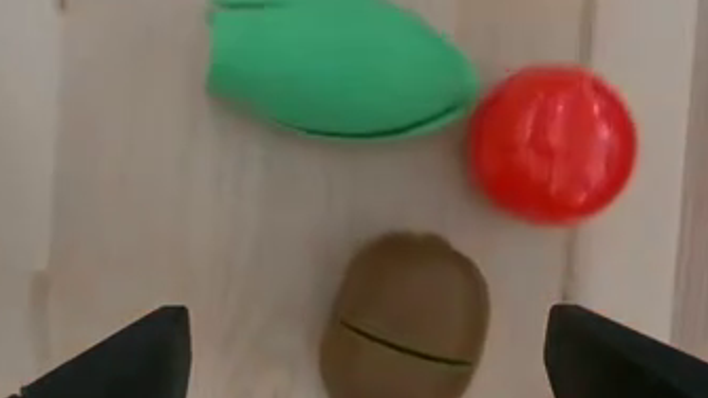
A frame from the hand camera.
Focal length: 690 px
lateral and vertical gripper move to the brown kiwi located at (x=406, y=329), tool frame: Right 2 cm, down 5 cm.
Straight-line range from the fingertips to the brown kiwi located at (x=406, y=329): 10 cm.
